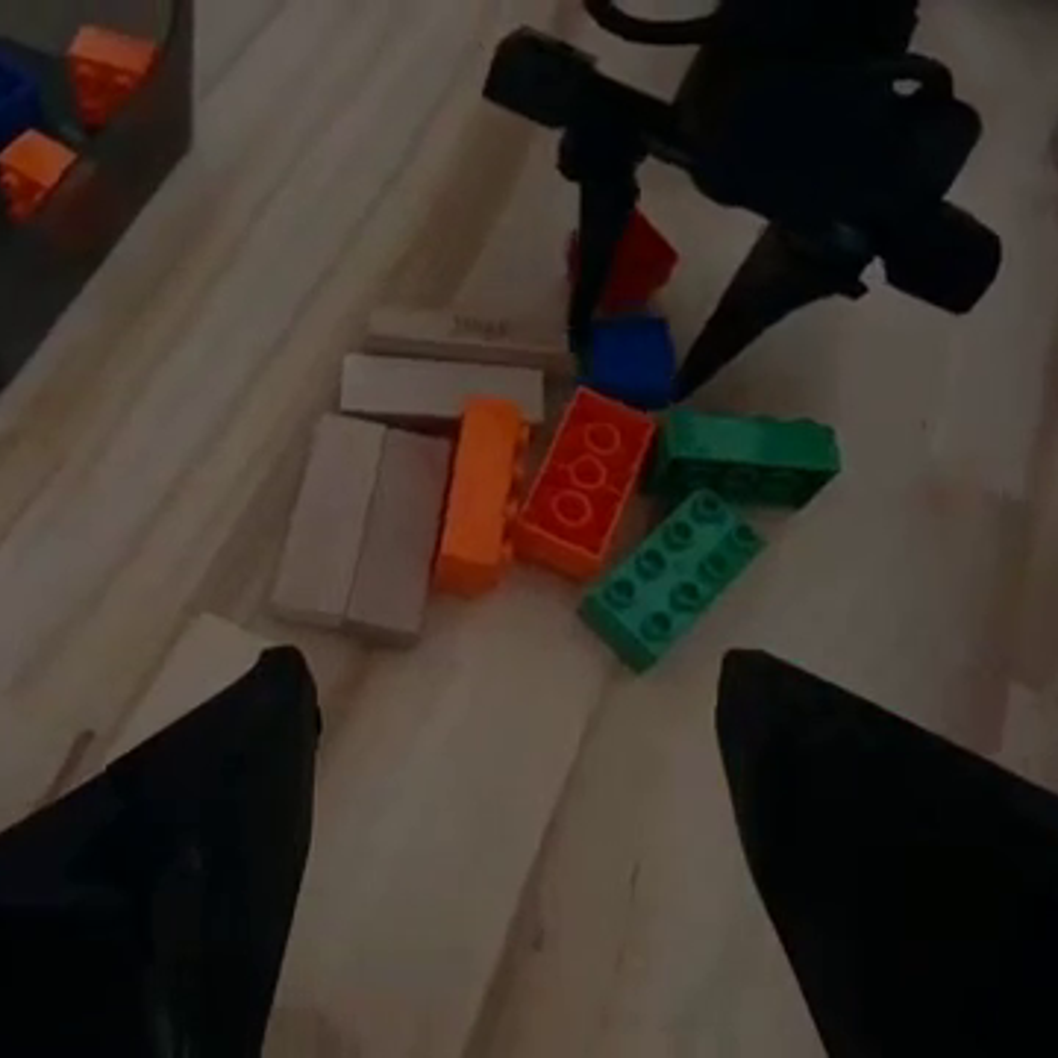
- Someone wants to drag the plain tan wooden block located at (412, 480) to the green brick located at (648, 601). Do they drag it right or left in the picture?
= right
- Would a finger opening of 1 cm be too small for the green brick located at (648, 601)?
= yes
